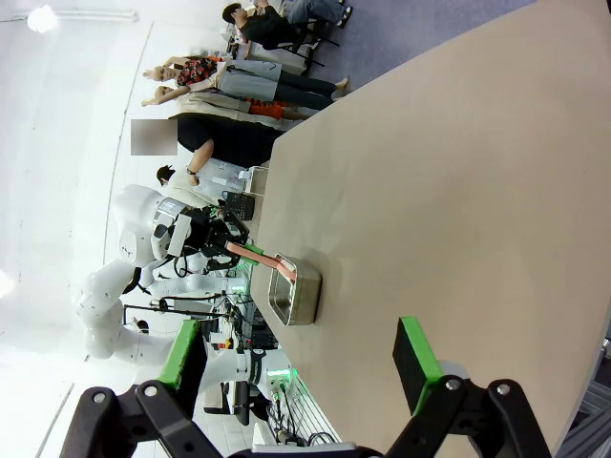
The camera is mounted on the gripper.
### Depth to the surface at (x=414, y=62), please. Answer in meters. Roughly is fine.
~0.45 m

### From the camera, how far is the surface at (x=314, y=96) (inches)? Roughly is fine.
~111 in

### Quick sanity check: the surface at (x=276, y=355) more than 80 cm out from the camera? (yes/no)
yes

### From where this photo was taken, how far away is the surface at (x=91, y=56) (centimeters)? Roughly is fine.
~361 cm

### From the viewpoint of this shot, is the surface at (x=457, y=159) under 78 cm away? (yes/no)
yes

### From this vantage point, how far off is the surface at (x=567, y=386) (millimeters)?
~190 mm

